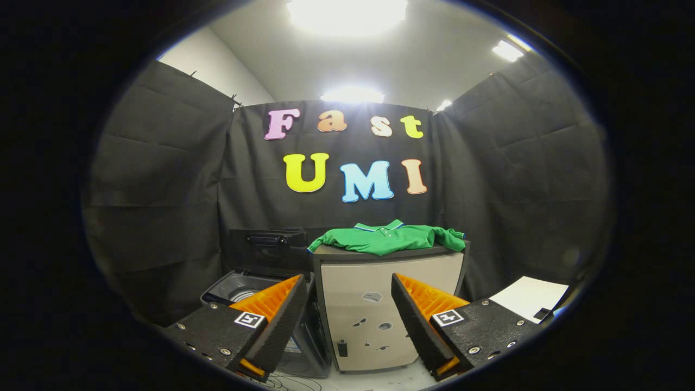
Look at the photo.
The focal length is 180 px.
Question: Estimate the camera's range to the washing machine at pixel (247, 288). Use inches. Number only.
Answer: 22.6

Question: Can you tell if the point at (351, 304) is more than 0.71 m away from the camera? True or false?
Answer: False

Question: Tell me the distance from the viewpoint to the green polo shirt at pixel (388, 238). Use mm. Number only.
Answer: 463

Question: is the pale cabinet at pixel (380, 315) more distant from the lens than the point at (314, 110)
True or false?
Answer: False

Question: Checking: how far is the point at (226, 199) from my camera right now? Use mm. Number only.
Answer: 972

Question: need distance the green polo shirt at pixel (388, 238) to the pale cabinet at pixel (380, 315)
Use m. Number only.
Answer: 0.251

